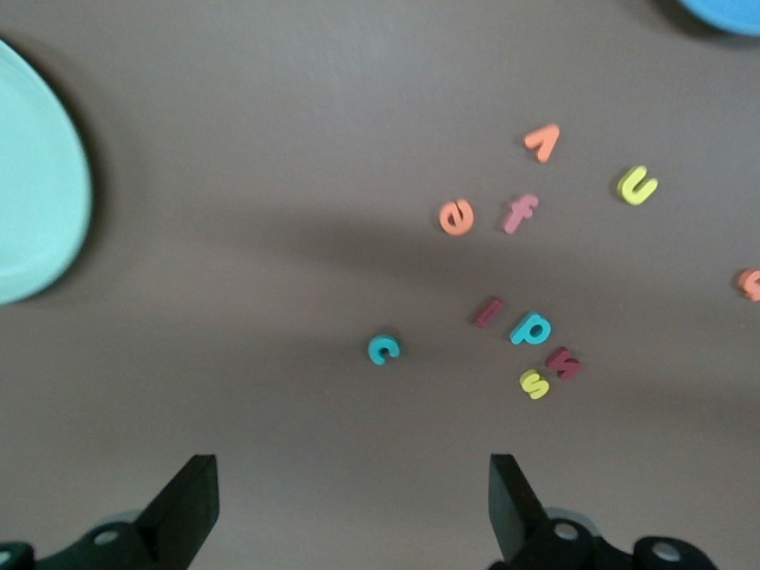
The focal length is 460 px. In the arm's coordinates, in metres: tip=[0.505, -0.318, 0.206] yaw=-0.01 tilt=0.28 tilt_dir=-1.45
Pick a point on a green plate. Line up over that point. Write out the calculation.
Green plate: at (45, 189)
Going straight down, the gripper lands at: (359, 273)
Offset right in the picture: about -0.222 m
Offset up in the picture: about 0.072 m
Picture right, in the arm's axes = (cos(yaw), sin(yaw)) = (cos(-0.01), sin(-0.01)) = (1.000, -0.010)
Picture up, in the arm's axes = (-sin(yaw), cos(yaw)) = (0.010, 1.000)
Move = offset right * picture right + offset up * picture up = -0.222 * (1.000, -0.010) + 0.072 * (0.010, 1.000) = (-0.221, 0.074) m
Target = tip + move = (0.505, -0.318) + (-0.221, 0.074) = (0.284, -0.244) m
Length of the move = sqrt((-0.221)^2 + 0.074^2) = 0.233 m
Lined up to begin with (within 0.02 m)? 0.233 >= 0.02, so no
